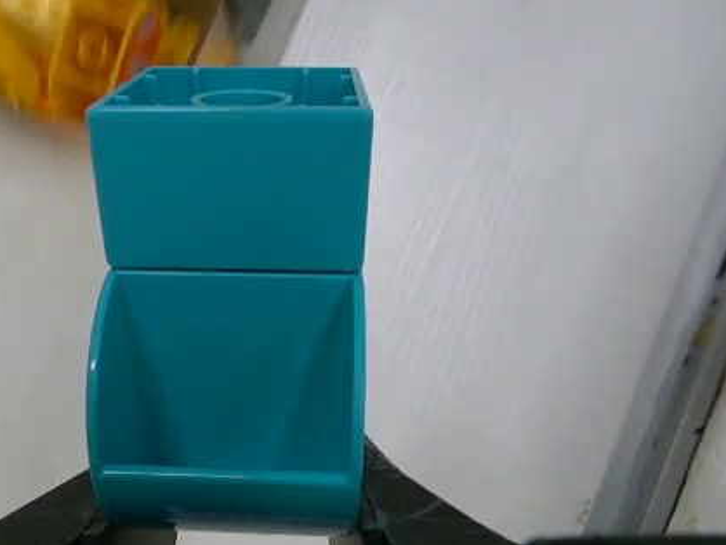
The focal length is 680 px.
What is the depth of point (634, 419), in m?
0.317
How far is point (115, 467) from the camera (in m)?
0.086
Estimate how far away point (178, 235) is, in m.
0.084
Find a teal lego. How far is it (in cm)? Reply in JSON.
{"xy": [226, 379], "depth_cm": 8.9}
